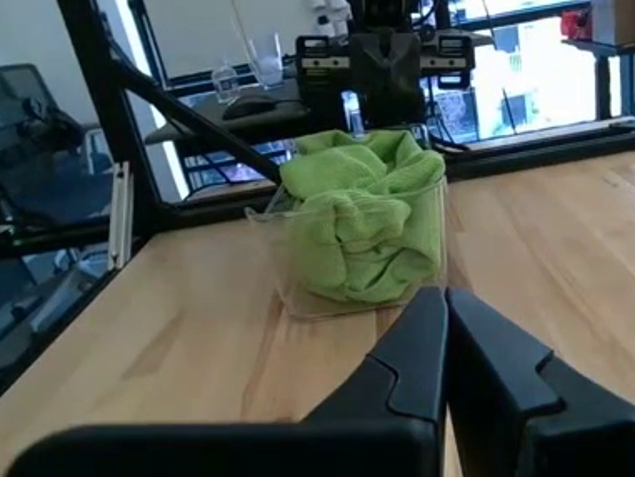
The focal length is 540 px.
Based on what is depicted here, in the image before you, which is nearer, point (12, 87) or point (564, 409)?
point (564, 409)

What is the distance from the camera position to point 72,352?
21.20 inches

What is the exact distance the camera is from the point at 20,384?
1.661 ft

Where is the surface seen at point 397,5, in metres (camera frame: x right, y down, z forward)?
(0.083, -0.242, 0.547)

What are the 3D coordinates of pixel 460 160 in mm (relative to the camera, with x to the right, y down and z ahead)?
(212, -114, 773)

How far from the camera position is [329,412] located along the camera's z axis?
0.062 m

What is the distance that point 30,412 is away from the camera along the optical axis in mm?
462

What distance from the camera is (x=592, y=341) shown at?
0.366 meters

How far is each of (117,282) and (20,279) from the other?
28.7cm

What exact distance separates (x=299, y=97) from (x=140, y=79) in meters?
0.584

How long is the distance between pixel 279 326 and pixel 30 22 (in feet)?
9.670

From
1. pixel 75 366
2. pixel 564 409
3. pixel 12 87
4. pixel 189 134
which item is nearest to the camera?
pixel 564 409

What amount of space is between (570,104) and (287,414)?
3.520 meters

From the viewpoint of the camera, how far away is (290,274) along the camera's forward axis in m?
0.491

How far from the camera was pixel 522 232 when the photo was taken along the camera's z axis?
54.7 centimetres

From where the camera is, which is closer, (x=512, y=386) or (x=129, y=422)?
(x=512, y=386)

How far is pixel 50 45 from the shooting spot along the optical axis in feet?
9.421

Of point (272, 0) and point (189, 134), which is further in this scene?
point (272, 0)

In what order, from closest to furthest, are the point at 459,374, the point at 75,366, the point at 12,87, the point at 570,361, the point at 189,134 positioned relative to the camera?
the point at 459,374, the point at 570,361, the point at 75,366, the point at 189,134, the point at 12,87

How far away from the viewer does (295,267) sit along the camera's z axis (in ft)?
1.590

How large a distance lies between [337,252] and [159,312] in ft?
0.719

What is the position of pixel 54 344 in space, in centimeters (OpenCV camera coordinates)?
(-24.8, 10.1, 56.2)

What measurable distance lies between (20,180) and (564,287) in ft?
2.670
